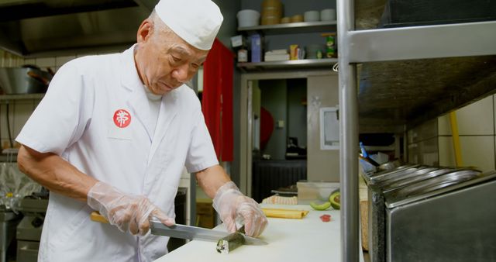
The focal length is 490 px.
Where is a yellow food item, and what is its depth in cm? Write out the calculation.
Position in the image: (285, 213)
Opposite edges: (263, 212), (306, 214)
Size in pixels = √((306 − 263)² + (214 − 212)²) = 43 px
True size ≈ 11.8 cm
Depth = focal length × true size / size in pixels = 490 × 11.8 / 43 = 134.5 cm
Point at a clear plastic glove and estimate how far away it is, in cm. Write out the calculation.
Position in the image: (125, 208)
Opposite edges: (87, 194), (171, 225)
Size in pixels = √((171 − 87)² + (225 − 194)²) = 90 px
True size ≈ 19.4 cm
Depth = focal length × true size / size in pixels = 490 × 19.4 / 90 = 105.6 cm
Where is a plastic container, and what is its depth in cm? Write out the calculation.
Position in the image: (315, 191)
Opposite edges: (297, 194), (339, 187)
Size in pixels = √((339 − 297)² + (194 − 187)²) = 43 px
True size ≈ 15.0 cm
Depth = focal length × true size / size in pixels = 490 × 15.0 / 43 = 170.9 cm
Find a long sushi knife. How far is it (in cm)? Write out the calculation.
Position in the image: (184, 231)
Opposite edges: (90, 215), (266, 243)
Size in pixels = √((266 − 90)² + (243 − 215)²) = 178 px
True size ≈ 38.6 cm
Depth = focal length × true size / size in pixels = 490 × 38.6 / 178 = 106.3 cm
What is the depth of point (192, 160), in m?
1.360
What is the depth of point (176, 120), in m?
1.293
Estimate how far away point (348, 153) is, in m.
0.722
